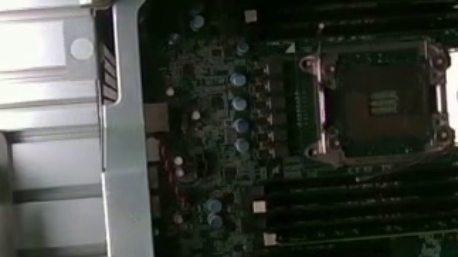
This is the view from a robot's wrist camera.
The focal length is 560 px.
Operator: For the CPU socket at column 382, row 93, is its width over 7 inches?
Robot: no
